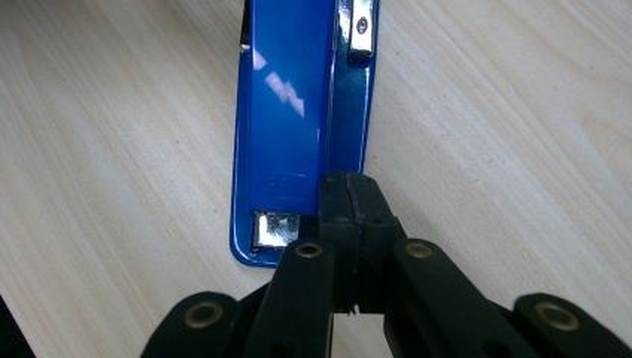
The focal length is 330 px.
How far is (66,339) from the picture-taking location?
5.35 inches

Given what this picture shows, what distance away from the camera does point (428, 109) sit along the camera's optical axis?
13.8 cm

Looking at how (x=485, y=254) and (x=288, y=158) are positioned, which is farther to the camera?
(x=485, y=254)

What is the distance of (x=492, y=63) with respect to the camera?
139 mm

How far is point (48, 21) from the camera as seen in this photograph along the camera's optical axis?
15.5cm

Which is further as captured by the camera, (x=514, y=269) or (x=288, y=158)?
(x=514, y=269)

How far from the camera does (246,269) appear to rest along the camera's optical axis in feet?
0.44

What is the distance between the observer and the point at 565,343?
0.05 metres

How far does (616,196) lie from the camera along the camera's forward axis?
129 mm

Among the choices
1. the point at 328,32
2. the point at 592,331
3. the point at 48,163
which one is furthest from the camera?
the point at 48,163

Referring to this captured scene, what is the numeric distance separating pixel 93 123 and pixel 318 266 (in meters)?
0.14

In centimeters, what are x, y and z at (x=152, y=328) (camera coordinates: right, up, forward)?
(-6.8, -6.2, 13.4)

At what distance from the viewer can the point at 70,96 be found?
0.490ft

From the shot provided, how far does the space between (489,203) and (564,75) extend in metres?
0.06

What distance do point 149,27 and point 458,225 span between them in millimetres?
164

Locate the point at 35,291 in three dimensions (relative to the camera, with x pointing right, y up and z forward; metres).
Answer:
(-0.121, -0.049, 0.139)

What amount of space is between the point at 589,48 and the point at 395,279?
5.66 inches

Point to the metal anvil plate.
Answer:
(272, 227)
